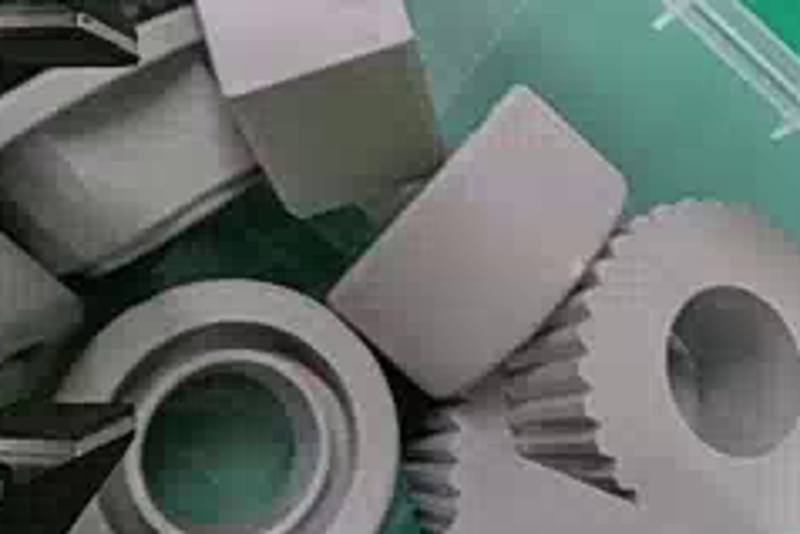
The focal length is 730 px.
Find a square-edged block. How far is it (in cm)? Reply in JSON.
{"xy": [310, 38], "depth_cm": 17.8}
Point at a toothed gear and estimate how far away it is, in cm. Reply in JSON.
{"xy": [700, 273], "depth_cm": 21.5}
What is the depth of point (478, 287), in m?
0.206
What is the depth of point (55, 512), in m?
0.126
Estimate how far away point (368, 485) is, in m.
0.215
